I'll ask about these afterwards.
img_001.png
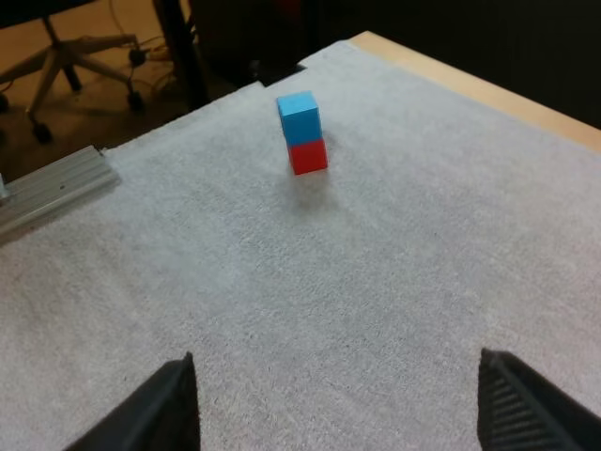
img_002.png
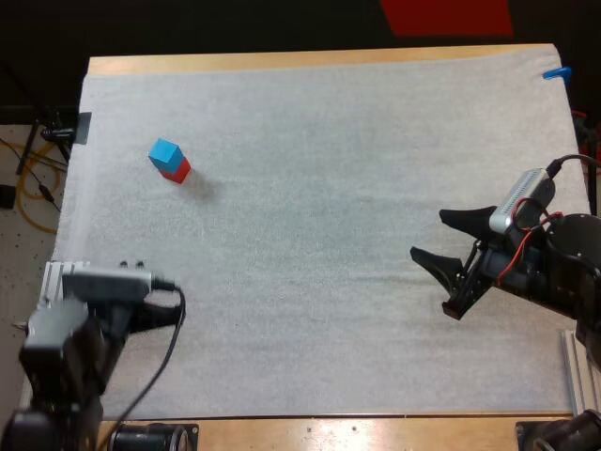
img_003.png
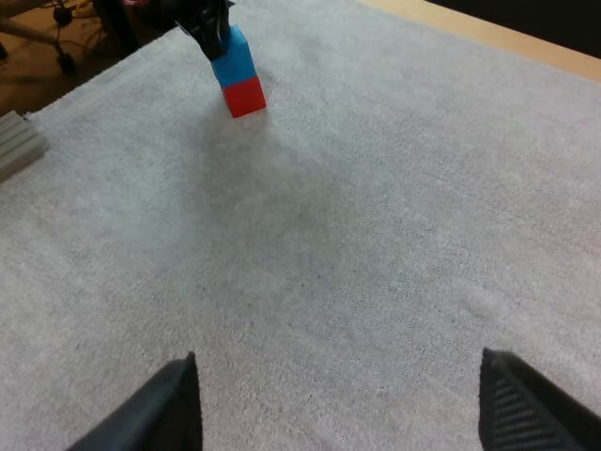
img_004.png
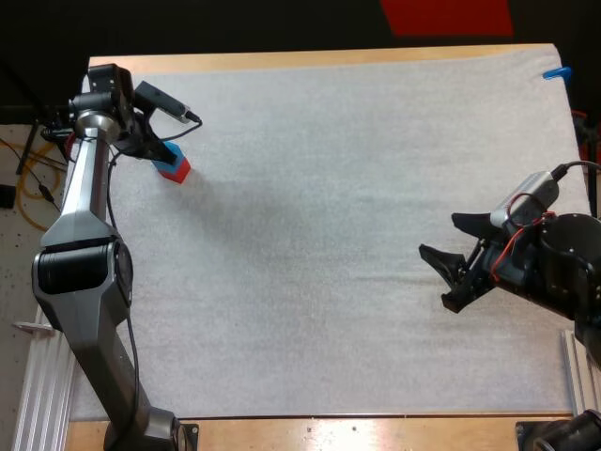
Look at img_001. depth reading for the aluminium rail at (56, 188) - 667 millimeters
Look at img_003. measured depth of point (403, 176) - 532 millimeters
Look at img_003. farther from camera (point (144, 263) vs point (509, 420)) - Point (144, 263)
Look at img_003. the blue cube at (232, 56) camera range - 567 millimeters
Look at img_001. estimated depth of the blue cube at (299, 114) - 595 millimeters
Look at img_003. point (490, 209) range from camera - 493 millimeters
